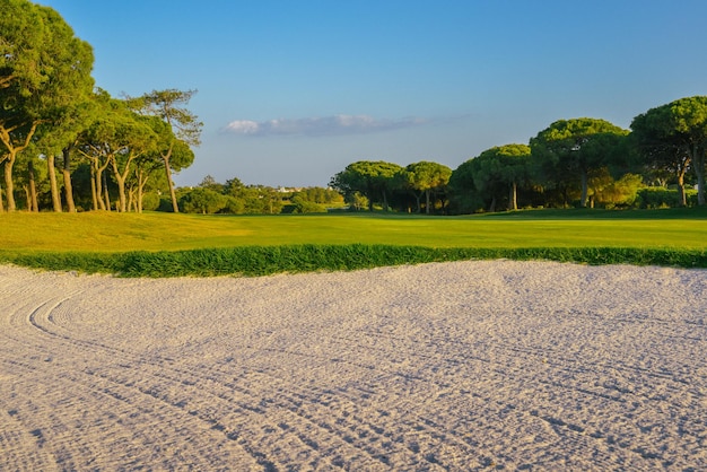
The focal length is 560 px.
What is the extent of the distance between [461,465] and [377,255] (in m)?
9.97

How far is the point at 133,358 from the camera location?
7578 millimetres

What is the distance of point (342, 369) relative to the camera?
672 cm

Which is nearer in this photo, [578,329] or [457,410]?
[457,410]

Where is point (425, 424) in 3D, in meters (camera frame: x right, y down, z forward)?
(0.63, 1.66, 4.95)

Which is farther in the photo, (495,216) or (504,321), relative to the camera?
(495,216)

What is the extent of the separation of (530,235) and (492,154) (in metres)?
51.2

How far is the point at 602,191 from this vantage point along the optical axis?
2269 inches

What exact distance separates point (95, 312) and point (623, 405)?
372 inches

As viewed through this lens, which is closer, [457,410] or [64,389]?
[457,410]

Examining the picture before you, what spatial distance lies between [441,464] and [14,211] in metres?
26.8

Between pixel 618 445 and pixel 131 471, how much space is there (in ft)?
12.5

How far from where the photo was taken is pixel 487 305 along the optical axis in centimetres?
1003

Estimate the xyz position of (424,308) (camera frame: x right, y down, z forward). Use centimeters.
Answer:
(126, 130, 997)

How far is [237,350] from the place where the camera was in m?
7.82

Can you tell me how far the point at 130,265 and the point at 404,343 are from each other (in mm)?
9412

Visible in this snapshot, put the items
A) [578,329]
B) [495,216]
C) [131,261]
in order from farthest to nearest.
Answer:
[495,216]
[131,261]
[578,329]

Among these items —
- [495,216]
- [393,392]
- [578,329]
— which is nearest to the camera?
[393,392]

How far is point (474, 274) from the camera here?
12.3 metres

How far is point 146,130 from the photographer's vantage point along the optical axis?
1531 inches

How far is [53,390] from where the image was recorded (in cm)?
631

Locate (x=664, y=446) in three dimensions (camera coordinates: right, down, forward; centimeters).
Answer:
(245, 166, 442)

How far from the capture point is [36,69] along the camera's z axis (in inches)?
895
